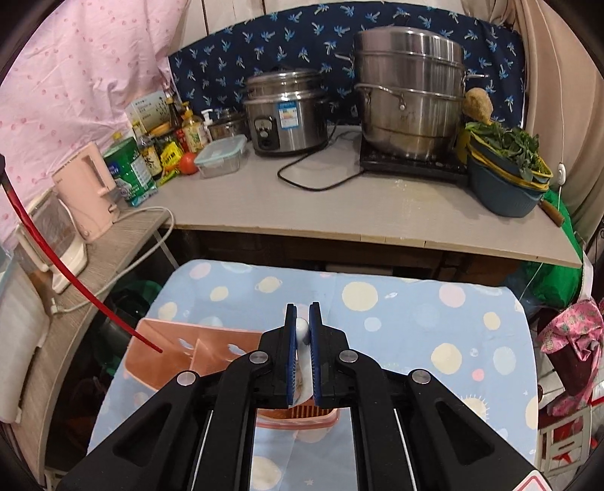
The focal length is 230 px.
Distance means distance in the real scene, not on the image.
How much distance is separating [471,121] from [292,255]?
666mm

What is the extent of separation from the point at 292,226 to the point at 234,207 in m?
0.16

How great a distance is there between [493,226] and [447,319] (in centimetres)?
25.7

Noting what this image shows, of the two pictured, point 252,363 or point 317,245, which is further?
point 317,245

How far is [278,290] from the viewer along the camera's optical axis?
37.5cm

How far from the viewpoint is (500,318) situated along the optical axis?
0.874ft

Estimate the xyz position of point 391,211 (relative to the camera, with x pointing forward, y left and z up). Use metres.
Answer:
(0.431, -0.171, 0.083)

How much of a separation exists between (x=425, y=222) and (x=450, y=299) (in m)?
0.16

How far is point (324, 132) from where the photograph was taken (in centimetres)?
65.3

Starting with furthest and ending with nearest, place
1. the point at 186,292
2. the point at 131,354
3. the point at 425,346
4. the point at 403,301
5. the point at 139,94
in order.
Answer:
1. the point at 139,94
2. the point at 186,292
3. the point at 403,301
4. the point at 425,346
5. the point at 131,354

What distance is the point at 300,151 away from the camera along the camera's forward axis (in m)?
0.64

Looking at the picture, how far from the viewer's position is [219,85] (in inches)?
30.42

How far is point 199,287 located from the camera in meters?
0.40

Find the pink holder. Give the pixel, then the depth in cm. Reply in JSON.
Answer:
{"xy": [196, 359], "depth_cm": 18.3}

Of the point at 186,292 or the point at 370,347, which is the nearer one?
the point at 370,347

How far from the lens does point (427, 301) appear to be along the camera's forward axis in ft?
1.04

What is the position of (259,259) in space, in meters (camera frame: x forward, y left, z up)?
(0.704, 0.134, -0.018)

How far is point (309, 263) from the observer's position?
0.67 m

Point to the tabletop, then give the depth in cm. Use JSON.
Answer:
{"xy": [340, 212], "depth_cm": 44.3}
